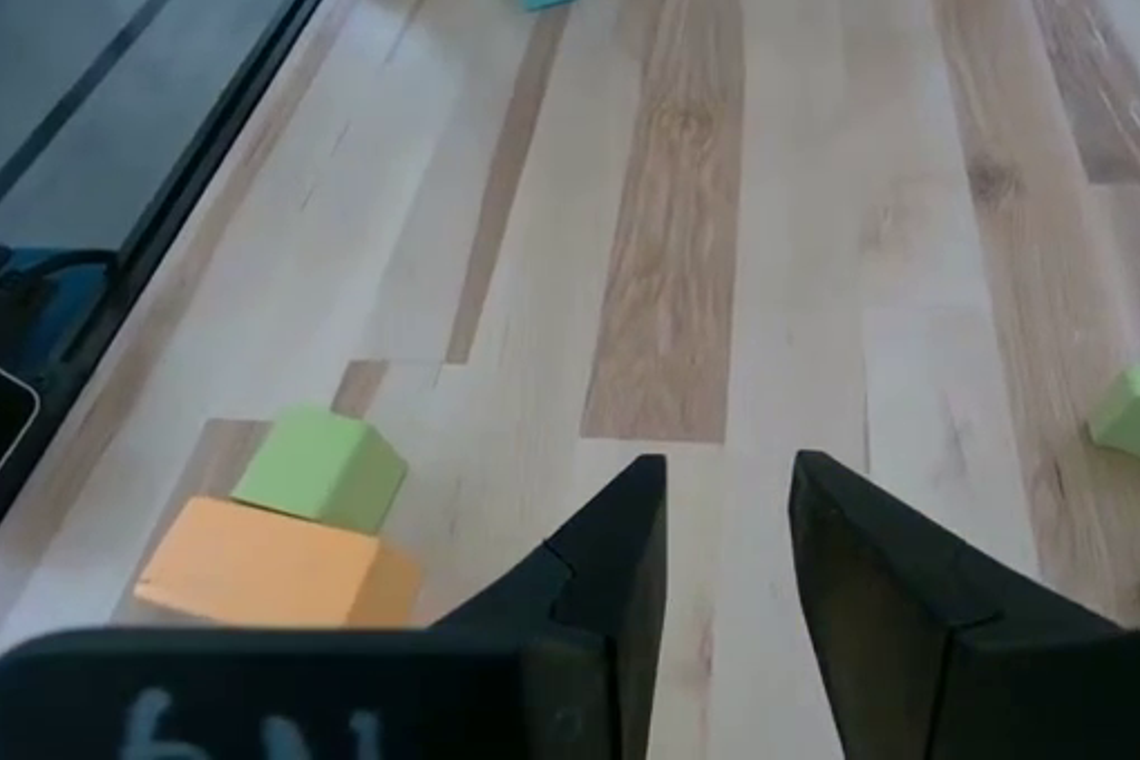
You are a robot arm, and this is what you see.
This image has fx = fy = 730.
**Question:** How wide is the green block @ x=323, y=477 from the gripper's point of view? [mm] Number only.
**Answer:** 40

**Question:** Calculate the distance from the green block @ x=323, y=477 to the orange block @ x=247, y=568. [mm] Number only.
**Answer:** 29

